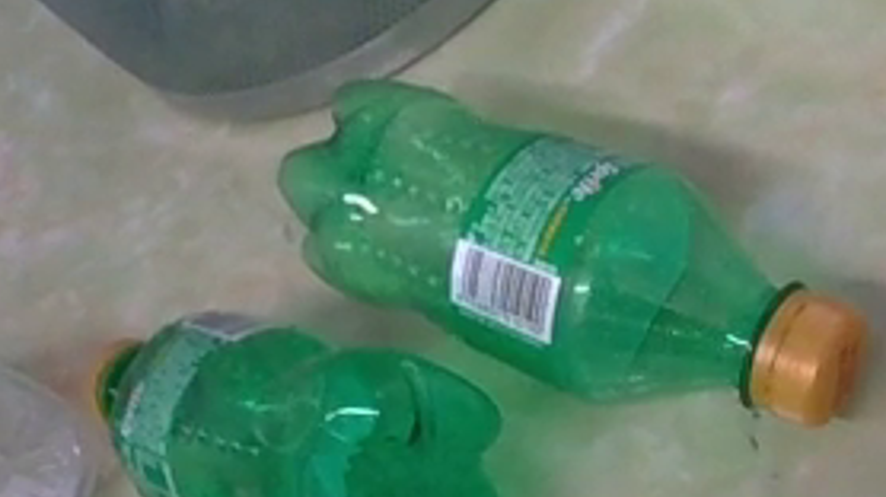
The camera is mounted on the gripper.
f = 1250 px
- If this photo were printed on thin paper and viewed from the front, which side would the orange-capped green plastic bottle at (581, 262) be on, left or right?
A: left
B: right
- B
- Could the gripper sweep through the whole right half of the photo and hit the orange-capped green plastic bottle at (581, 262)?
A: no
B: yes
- B
